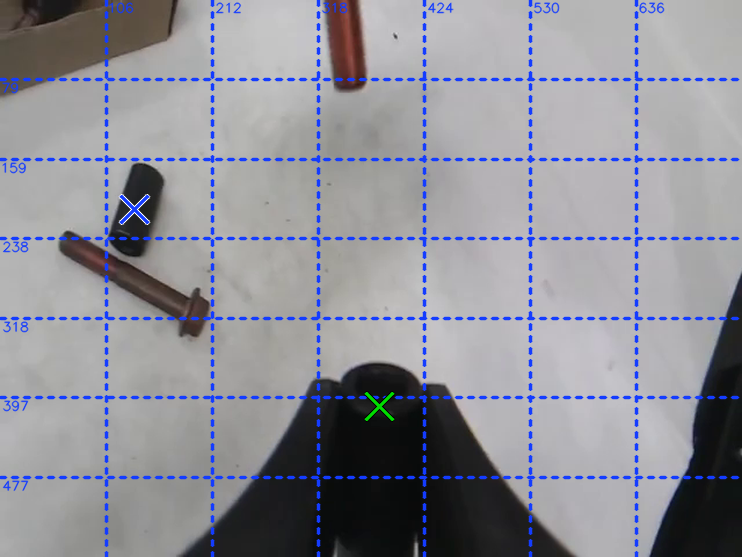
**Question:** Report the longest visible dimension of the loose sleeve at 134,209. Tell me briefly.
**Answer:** Best guess, 4.4 centimeters.

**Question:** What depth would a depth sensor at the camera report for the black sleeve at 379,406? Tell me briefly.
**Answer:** 10.0 centimeters.

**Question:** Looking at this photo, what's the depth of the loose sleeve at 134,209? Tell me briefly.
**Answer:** Looks like 25.7 centimeters.

